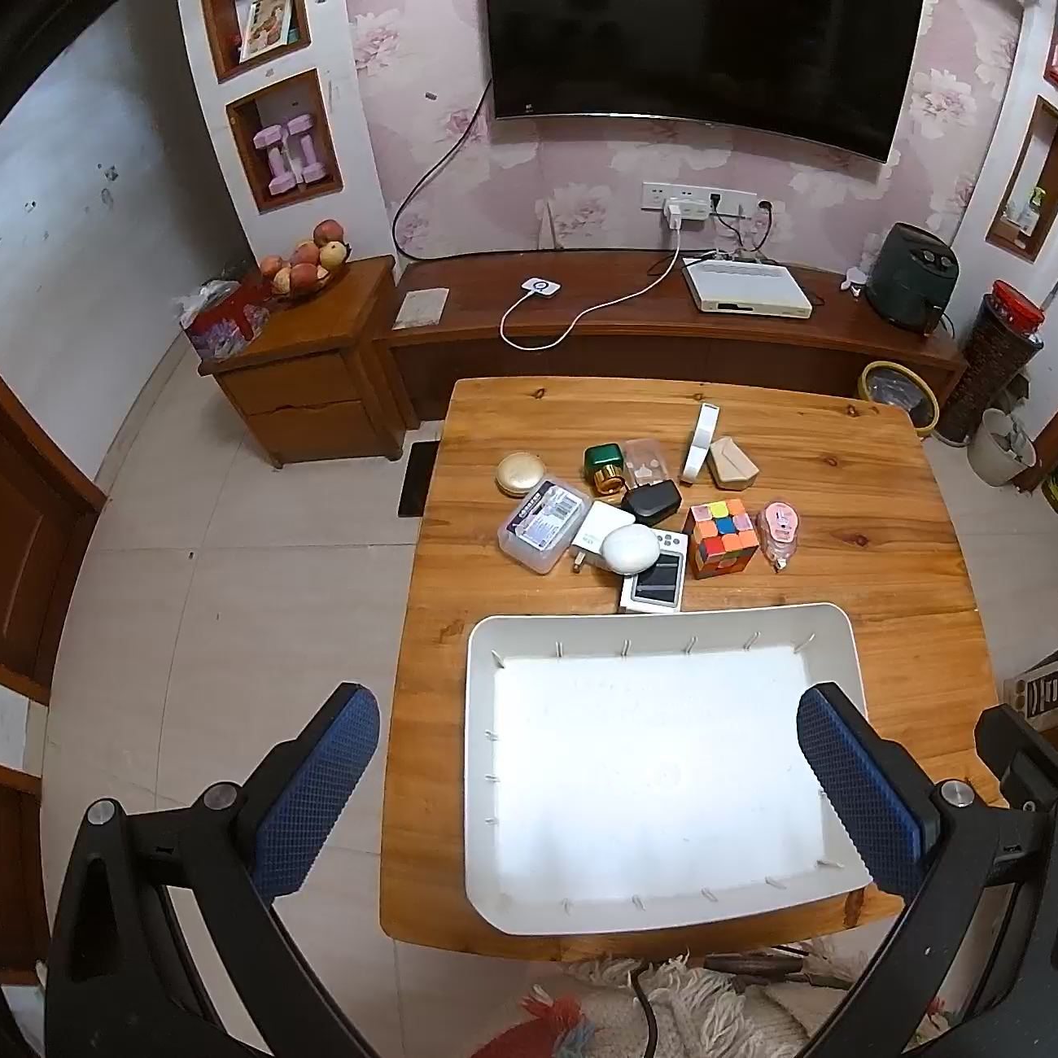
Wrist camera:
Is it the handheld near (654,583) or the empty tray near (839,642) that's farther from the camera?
The handheld is farther.
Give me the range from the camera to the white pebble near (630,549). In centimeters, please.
Roughly 43.6 cm from the viewpoint.
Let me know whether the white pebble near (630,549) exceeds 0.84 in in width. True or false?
true
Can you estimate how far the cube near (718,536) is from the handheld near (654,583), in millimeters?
~71 mm
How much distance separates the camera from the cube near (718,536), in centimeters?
43.8 cm.
